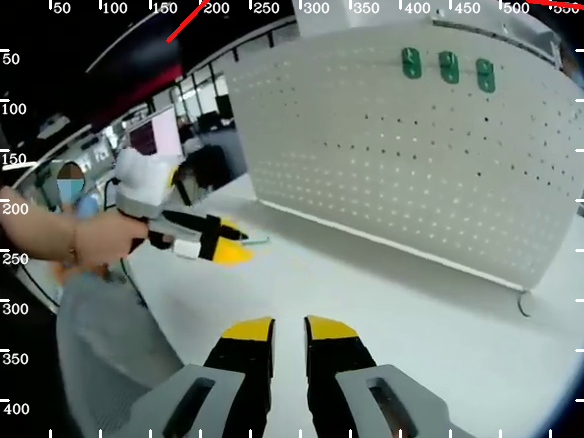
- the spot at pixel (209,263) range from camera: 40.5 cm.
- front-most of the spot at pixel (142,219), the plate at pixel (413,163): The spot at pixel (142,219).
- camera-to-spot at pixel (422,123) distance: 22.0 cm.
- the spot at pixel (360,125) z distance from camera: 28.4 cm.
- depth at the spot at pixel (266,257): 39.6 cm.
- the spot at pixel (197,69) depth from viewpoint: 416.1 cm.
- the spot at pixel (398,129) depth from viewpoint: 25.0 cm.
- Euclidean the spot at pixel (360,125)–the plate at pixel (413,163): 9.8 cm.
